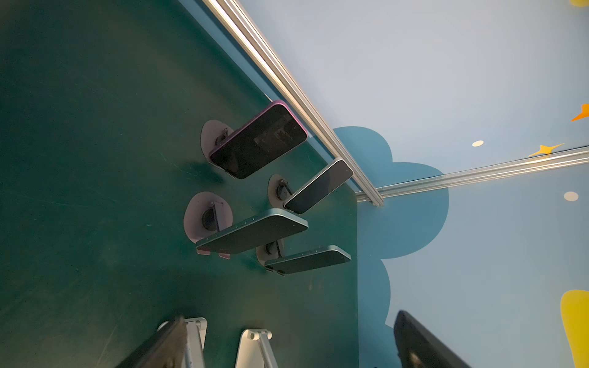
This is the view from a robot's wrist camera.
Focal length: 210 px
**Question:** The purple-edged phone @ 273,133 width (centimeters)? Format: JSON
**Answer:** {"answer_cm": 6.7}

